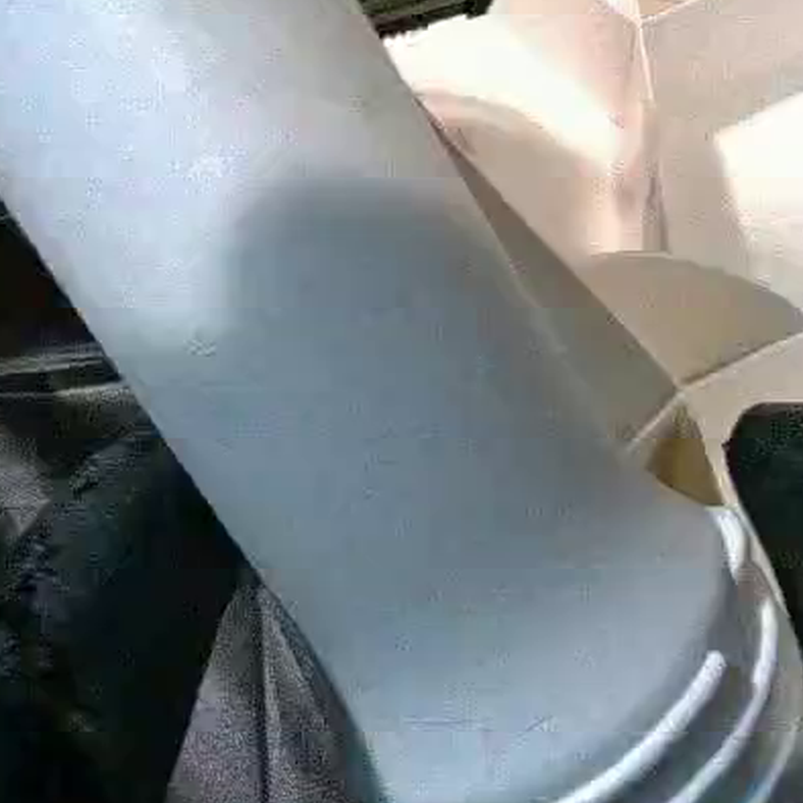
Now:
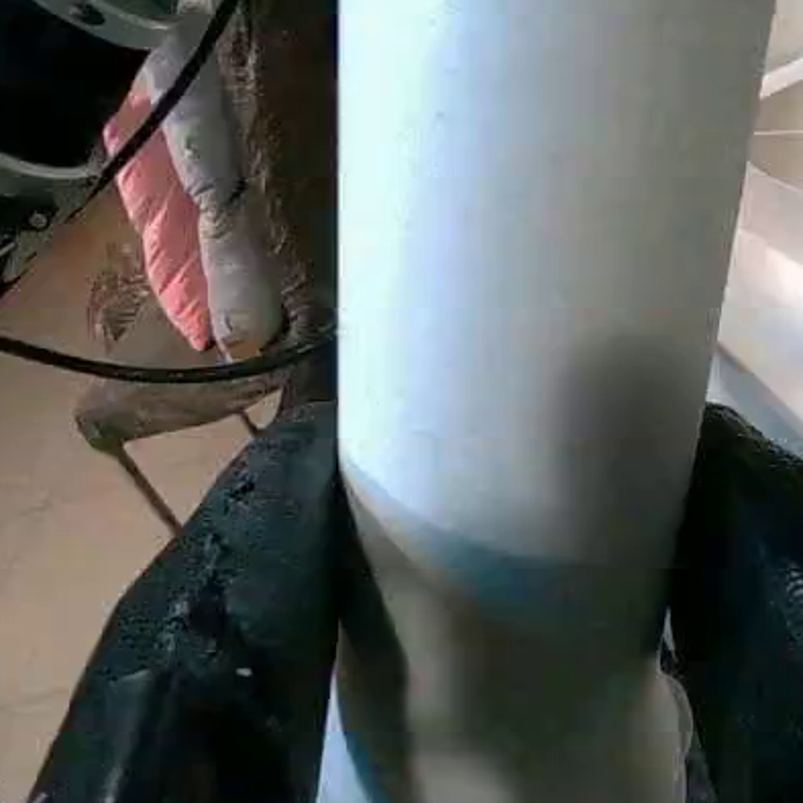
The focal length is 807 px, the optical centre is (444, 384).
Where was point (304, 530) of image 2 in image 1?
on the gripper
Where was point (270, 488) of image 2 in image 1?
on the gripper
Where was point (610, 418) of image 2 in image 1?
moved
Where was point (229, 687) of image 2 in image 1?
on the gripper
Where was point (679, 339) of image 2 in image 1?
moved
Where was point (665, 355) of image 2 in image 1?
moved
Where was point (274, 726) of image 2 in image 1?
on the gripper
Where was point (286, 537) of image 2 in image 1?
on the gripper
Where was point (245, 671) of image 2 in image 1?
on the gripper
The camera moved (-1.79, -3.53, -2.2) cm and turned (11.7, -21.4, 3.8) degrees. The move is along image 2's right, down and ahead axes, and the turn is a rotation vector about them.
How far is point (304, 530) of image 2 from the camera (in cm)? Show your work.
In image 1: it moves with the camera, so can't triangulate
Depth by eye ≈ 7.7 cm
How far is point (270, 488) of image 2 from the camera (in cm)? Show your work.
In image 1: it moves with the camera, so can't triangulate
Depth by eye ≈ 8.0 cm
